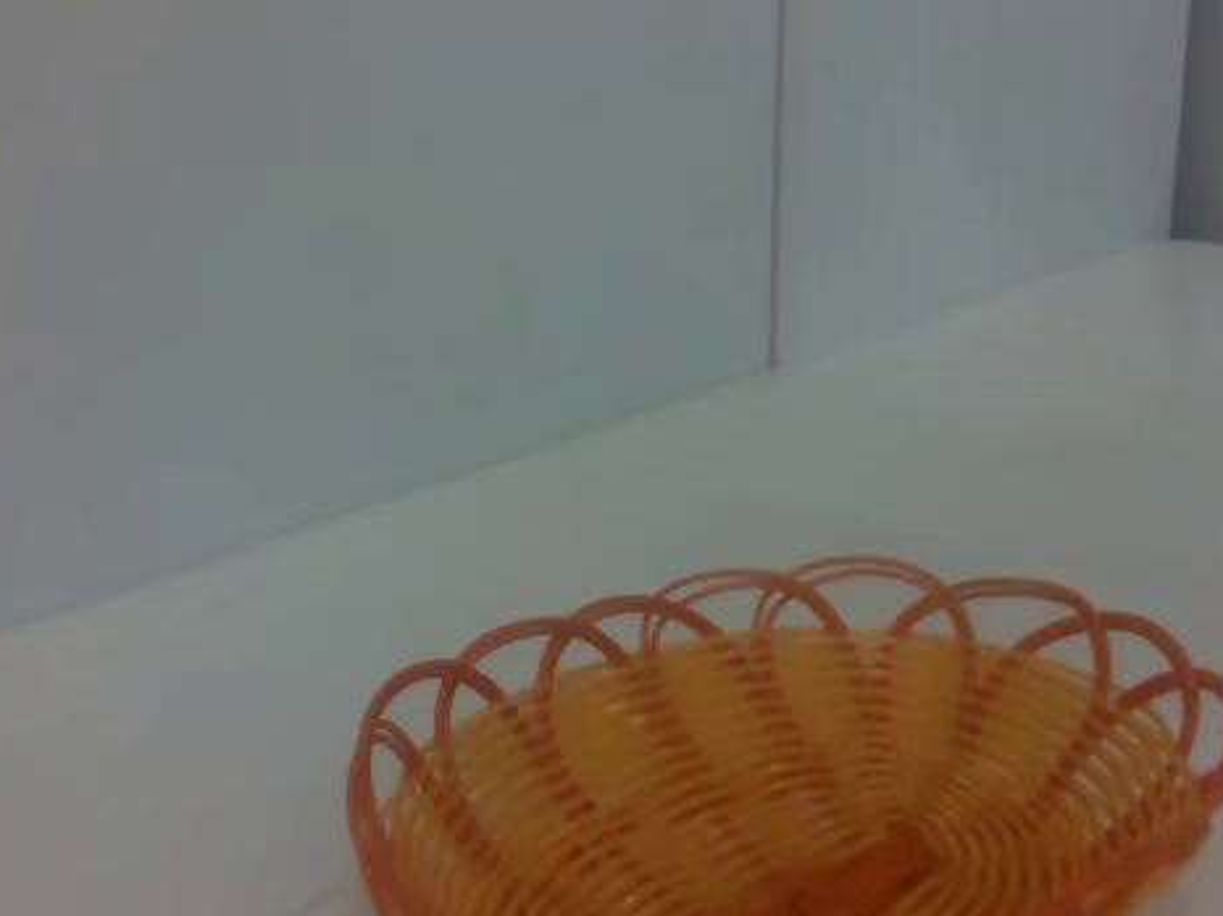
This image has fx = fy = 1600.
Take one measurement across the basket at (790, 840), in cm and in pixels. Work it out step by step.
Real size: about 14.9 cm
Edge pixels: (351, 823), (1211, 823)
Size in pixels = 1211 - 351 = 860 px
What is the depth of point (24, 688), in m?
0.444
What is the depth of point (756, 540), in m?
0.514
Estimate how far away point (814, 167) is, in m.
0.681
